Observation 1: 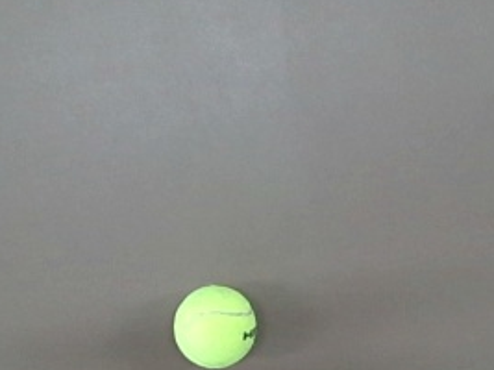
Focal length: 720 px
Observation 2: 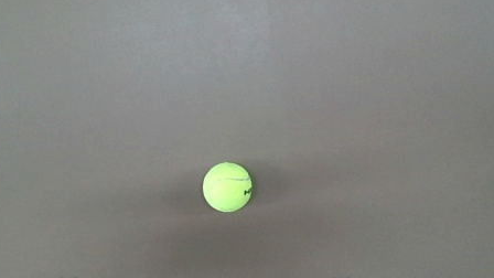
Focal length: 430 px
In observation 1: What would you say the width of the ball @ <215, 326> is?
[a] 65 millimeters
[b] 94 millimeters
a
